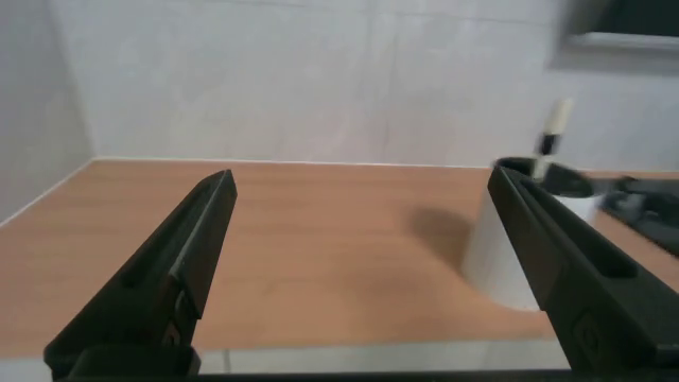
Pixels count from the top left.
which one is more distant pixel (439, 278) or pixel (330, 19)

pixel (330, 19)

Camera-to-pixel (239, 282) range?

52.7 cm

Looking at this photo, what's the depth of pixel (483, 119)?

97.0 cm

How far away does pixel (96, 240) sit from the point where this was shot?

59.0 cm

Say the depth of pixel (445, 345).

46.8 cm

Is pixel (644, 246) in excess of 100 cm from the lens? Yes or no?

no

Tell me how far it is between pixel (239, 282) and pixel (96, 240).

27.8 cm

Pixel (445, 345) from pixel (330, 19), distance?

72.0 cm

